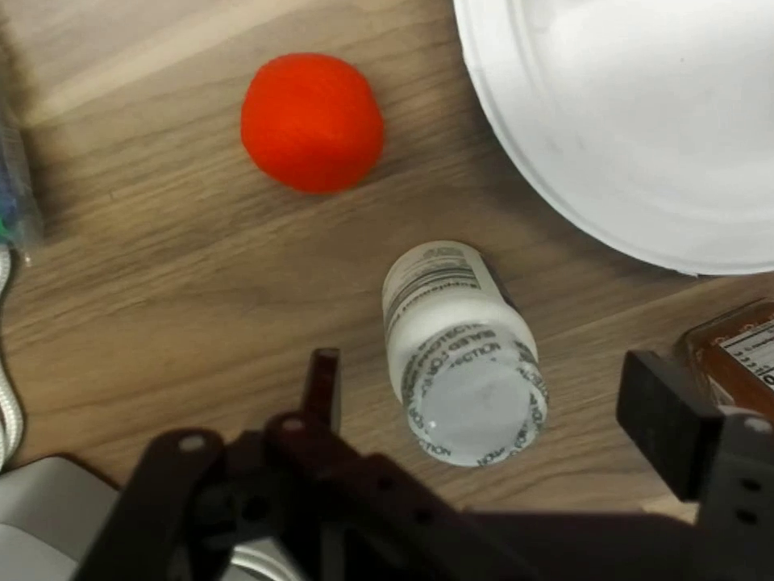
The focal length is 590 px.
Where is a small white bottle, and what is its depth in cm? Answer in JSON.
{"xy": [468, 384], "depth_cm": 15.7}
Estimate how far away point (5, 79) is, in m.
0.200
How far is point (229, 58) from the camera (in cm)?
20.2
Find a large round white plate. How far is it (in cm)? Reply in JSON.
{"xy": [687, 111], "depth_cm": 21.1}
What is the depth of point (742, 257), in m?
0.215
